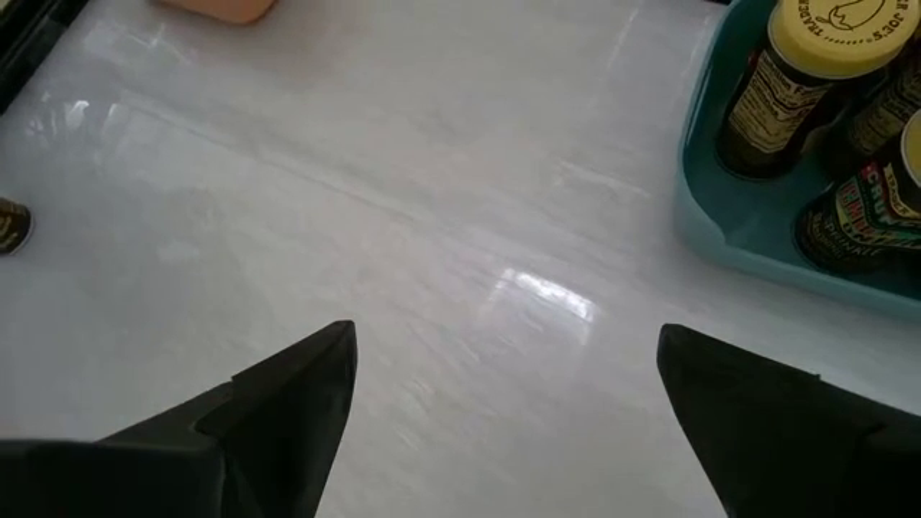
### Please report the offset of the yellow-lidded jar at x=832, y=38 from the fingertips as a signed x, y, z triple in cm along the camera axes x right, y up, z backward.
(13.7, 10.8, -7.6)

